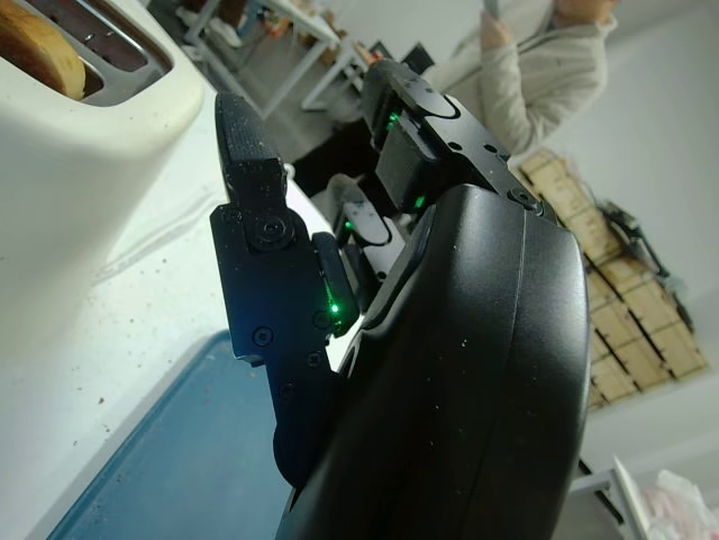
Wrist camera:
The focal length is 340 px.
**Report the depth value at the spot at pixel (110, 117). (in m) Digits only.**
0.110

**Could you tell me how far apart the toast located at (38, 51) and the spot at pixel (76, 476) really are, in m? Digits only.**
0.197

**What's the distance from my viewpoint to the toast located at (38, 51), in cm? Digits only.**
10.5

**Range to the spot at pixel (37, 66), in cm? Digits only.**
10.6

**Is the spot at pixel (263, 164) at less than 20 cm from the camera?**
yes

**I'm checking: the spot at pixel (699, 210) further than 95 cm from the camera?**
yes

